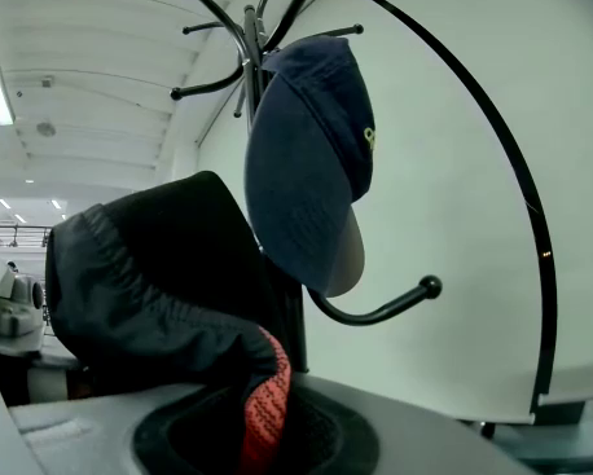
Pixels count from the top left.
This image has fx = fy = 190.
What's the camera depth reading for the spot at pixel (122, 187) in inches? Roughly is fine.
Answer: 81 inches
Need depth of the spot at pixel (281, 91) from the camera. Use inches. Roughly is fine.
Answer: 4 inches
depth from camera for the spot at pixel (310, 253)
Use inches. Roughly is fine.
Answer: 4 inches
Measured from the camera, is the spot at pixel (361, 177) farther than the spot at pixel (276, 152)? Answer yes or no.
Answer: yes
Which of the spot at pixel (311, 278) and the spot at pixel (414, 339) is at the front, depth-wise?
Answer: the spot at pixel (311, 278)
